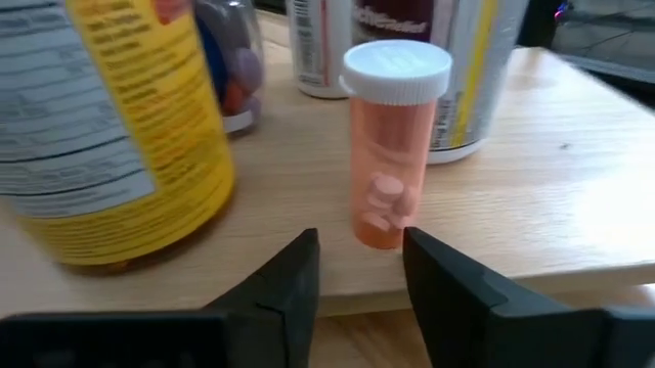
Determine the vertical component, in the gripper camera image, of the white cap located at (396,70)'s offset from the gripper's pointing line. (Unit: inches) up: 2.1
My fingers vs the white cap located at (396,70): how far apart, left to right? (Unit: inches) right: 0.2
